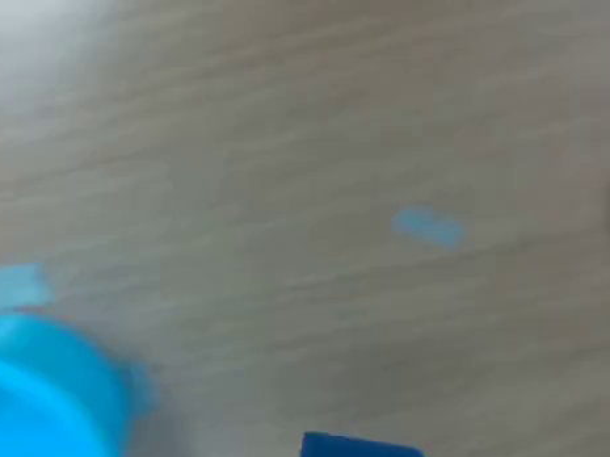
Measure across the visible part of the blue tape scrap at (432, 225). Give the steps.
Actual size ~ 2.5 cm
Opposite edges: (398, 213), (462, 237)
Size in pixels = sqrt((462 - 398)**2 + (237 - 213)**2) = 68 px
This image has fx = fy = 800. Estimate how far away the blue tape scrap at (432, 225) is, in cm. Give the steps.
Distance = focal length * actual size / size in pixels = 800 * 2.5 / 68 = 29.4 cm
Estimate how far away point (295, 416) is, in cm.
31.4
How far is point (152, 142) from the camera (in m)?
0.284
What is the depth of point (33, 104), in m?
0.282
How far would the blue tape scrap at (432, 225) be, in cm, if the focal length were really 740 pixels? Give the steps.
Distance = focal length * actual size / size in pixels = 740 * 2.5 / 68 = 27.2 cm
